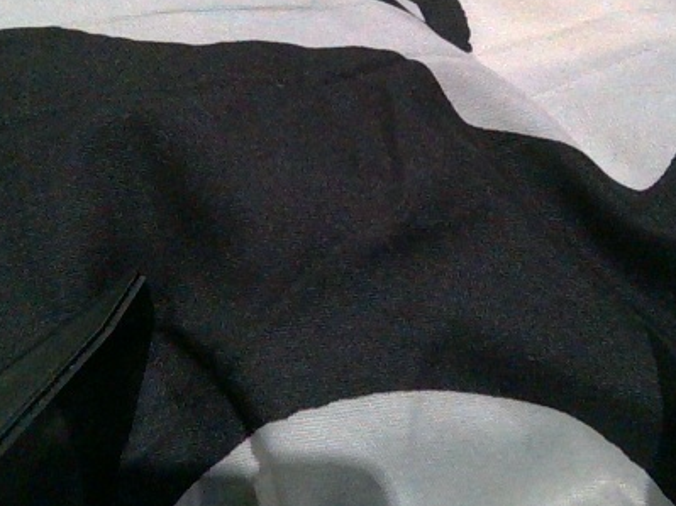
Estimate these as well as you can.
Question: If the jaws kept going straight ahead, would they pass within 0.05 metres of the black-and-white duvet at (495, 0)? Return a boolean.
Answer: true

Question: how much further forward from fingertips to the black-and-white duvet at (495, 0)
Measure in metres. Answer in a sentence.
Answer: Counting only the direction the gripper points, the black-and-white duvet at (495, 0) is ahead of the jaw tips by 0.121 metres.

